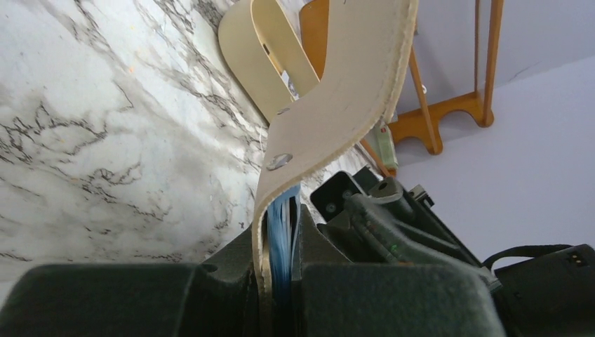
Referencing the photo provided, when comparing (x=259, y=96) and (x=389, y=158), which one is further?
(x=389, y=158)

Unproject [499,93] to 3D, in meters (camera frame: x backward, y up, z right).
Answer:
(-0.823, 0.216, 0.544)

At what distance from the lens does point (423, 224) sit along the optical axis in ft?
0.597

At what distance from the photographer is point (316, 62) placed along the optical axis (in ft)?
1.581

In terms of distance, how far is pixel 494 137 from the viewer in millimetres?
780

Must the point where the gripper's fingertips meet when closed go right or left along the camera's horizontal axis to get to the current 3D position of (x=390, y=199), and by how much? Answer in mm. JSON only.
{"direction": "right", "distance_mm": 58}

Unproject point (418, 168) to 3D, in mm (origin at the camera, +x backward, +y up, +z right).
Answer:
(-850, 9, 331)

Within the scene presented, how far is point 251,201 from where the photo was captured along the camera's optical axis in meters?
0.265

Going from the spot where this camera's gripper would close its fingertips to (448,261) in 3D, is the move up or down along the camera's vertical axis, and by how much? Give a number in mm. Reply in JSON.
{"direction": "down", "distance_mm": 19}

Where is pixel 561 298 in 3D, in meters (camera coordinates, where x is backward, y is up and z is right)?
(-0.179, -0.075, 0.156)

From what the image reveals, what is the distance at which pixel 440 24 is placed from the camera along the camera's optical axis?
2.166 ft

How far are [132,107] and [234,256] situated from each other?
142 mm

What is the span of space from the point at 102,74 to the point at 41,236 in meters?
0.091

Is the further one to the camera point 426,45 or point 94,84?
point 426,45

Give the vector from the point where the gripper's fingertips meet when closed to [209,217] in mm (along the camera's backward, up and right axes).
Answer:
(-65, -13, -57)

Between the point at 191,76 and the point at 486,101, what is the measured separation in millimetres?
700

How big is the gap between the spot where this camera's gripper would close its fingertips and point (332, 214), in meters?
0.118

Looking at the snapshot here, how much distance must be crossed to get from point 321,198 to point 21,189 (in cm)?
19.5

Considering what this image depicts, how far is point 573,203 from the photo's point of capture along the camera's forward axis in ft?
2.117

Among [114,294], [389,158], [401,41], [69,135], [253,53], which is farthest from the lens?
[389,158]

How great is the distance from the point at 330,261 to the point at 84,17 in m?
0.189

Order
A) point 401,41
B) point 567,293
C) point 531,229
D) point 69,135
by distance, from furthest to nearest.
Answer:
1. point 531,229
2. point 567,293
3. point 69,135
4. point 401,41

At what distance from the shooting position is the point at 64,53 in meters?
0.151

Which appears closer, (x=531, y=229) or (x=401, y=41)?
(x=401, y=41)

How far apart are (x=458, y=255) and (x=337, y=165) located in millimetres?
369

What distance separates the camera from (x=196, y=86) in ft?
0.778

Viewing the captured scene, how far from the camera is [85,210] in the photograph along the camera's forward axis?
14.2 cm
